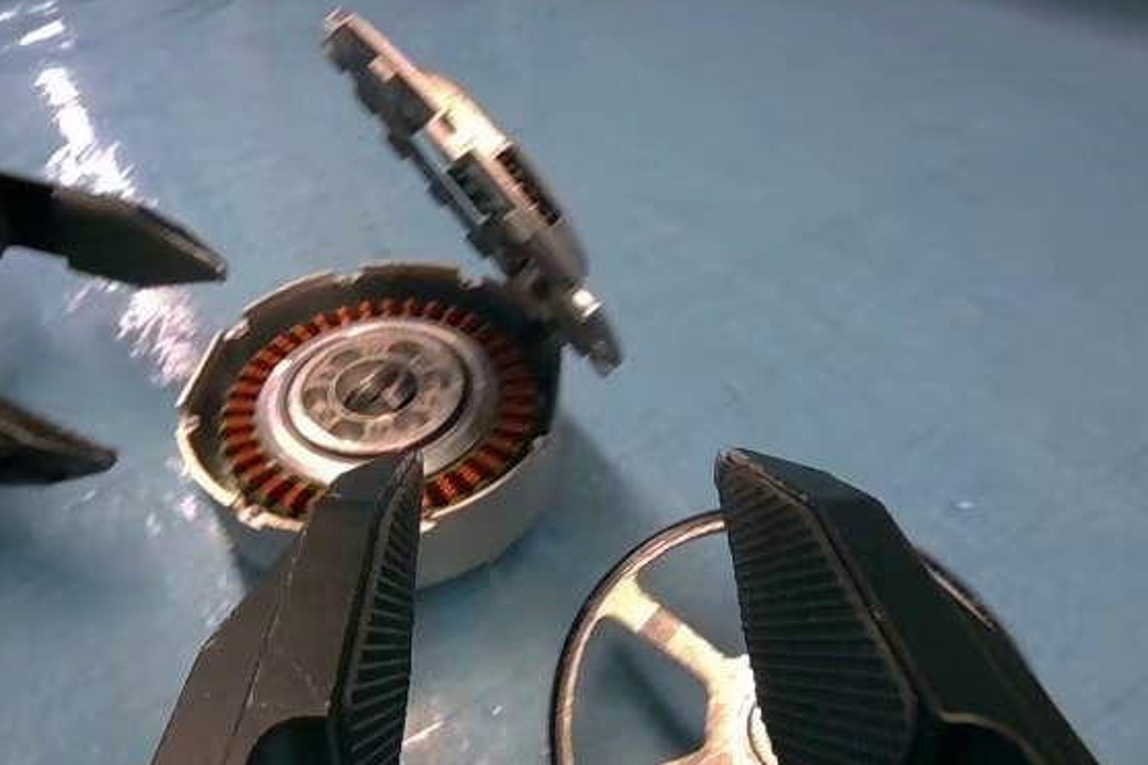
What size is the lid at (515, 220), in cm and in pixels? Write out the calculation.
Real size ≈ 9.1 cm
Opposite edges: (345, 12), (620, 348)
Apparent size = √((620 - 345)² + (348 - 12)²) = 434 px
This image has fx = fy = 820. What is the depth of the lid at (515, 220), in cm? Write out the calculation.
Distance = focal length × real size / apparent size = 820 × 9.1 / 434 = 17.2 cm
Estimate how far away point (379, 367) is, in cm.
21.1
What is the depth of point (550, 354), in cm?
20.4
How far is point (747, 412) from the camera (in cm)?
23.9
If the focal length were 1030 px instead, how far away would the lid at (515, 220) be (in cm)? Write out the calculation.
Distance = focal length × real size / apparent size = 1030 × 9.1 / 434 = 21.6 cm
